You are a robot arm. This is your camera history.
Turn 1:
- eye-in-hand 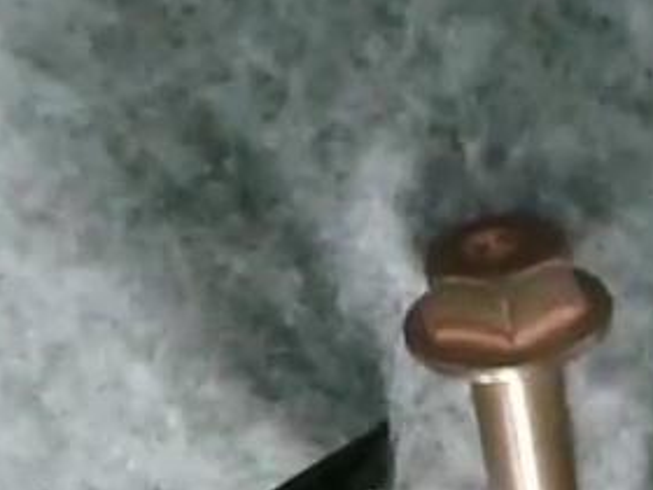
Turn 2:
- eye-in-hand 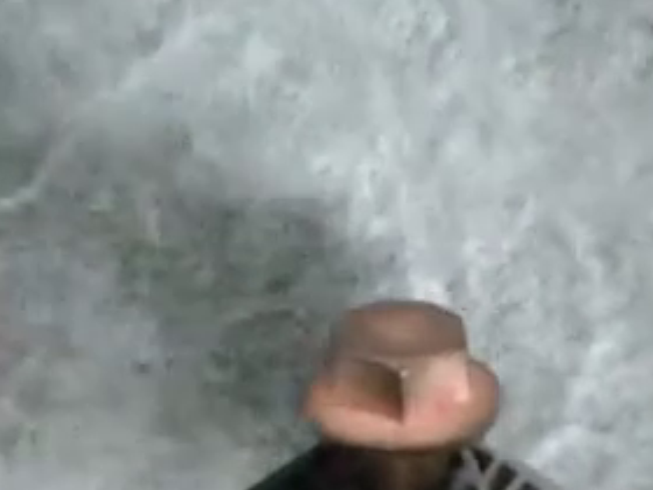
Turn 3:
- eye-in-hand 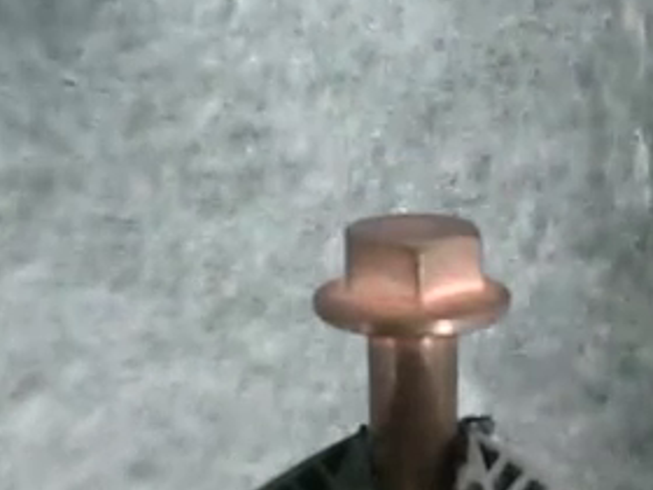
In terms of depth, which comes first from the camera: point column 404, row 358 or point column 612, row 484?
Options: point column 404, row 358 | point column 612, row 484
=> point column 404, row 358
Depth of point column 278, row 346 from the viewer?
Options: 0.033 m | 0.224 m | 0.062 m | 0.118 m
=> 0.224 m
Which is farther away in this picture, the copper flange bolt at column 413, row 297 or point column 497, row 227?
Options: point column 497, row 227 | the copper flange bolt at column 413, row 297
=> point column 497, row 227
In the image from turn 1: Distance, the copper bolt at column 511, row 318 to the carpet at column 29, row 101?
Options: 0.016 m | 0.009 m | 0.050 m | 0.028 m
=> 0.050 m
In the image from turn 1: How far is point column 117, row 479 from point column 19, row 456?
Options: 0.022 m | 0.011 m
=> 0.011 m
